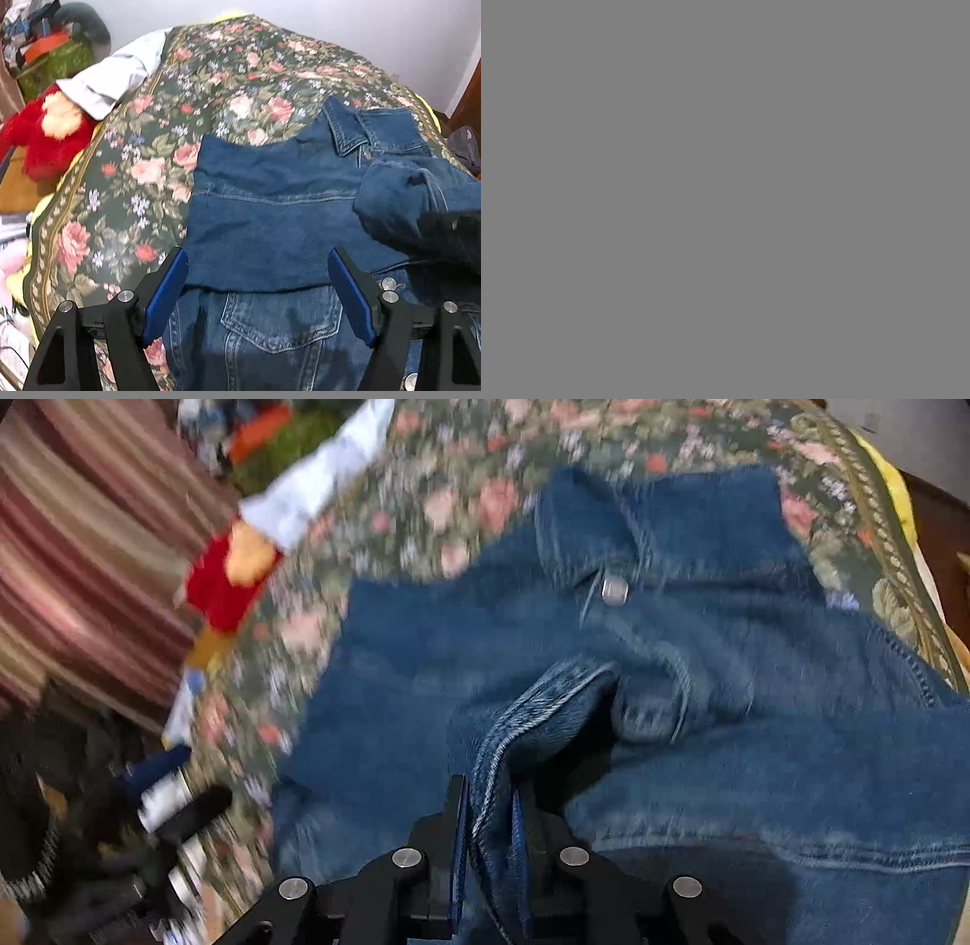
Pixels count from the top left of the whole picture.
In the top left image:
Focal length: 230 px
[request] Is it the surface at column 177, row 283 or the sleeve at pixel column 398, row 204 that's farther from the camera?
[reply] The farther one is the sleeve at pixel column 398, row 204.
[request] Of the floral cover at pixel column 182, row 109 and the surface at column 132, row 229, which is a longer way from the camera?
[reply] The floral cover at pixel column 182, row 109, it's more distant.
[request] Of the blue denim jacket at pixel column 277, row 212 and the pale blue garment at pixel column 117, row 78, is the latter farther from the camera? Yes or no?
[reply] yes
[request] Judging from the image, how far is the pale blue garment at pixel column 117, row 78 from the floral cover at pixel column 182, row 109 (mm)?
[reply] roughly 250 millimetres
[request] What's the z-distance of the surface at column 370, row 246 from the camera (mm)?
[reply] Depth: 206 millimetres.
[request] Find which of the surface at column 97, row 217 and the surface at column 403, row 75 lies farther from the camera.
[reply] The surface at column 403, row 75, it's more distant.
